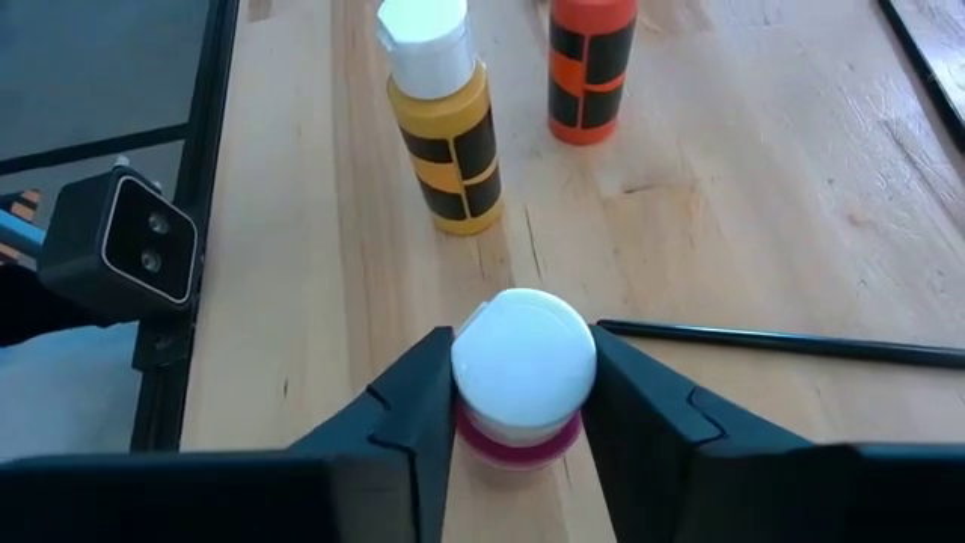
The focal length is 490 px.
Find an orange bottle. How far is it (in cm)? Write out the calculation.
Location: (584, 82)
Edges: (551, 72), (624, 72)
Size in the image = 624 − 551 = 73 px
True size ≈ 3.0 cm
Depth = focal length × true size / size in the image = 490 × 3.0 / 73 = 20.1 cm
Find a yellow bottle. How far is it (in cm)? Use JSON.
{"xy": [438, 80], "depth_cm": 14.6}
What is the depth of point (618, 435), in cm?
8.1
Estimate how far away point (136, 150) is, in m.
1.422
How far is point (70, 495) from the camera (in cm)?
3.5
